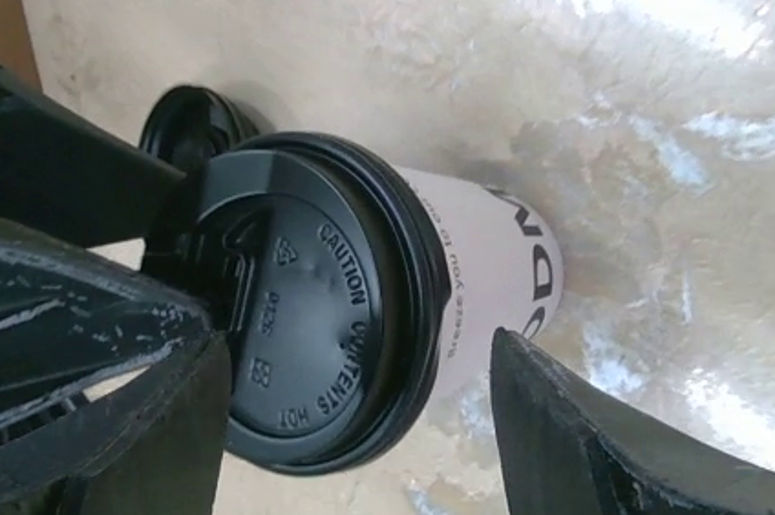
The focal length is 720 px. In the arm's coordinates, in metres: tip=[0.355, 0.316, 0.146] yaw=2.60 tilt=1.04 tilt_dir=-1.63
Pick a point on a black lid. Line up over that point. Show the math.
Black lid: pixel (326, 293)
Where the gripper would land: (395, 339)
Gap right in the image ≈ -0.017 m
Gap up in the image ≈ 0.011 m
Image right, in the arm's axes = (cos(yaw), sin(yaw)) = (cos(2.60), sin(2.60)) = (-0.857, 0.516)
Image up, in the arm's axes = (-sin(yaw), cos(yaw)) = (-0.516, -0.857)
Move = gap right * image right + gap up * image up = -0.017 * (-0.857, 0.516) + 0.011 * (-0.516, -0.857) = (0.009, -0.018) m
Goal = tip + move = (0.355, 0.316) + (0.009, -0.018) = (0.364, 0.298) m
Length of the move = sqrt(0.009^2 + (-0.018)^2) = 0.02012 m
Lined up already (within 0.02 m)? 0.02012 >= 0.02, so no
